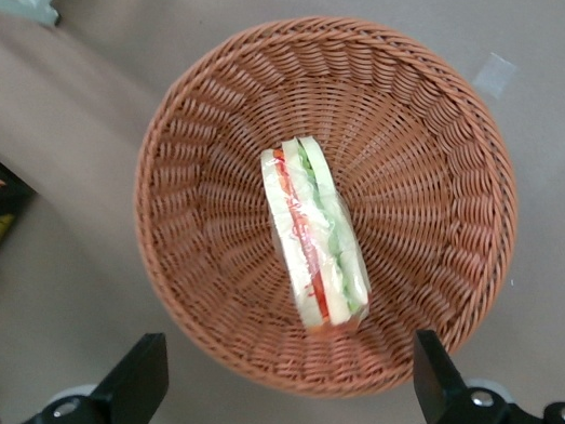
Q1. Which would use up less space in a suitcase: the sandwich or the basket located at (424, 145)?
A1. the sandwich

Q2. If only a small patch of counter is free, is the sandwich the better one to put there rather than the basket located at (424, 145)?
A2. yes

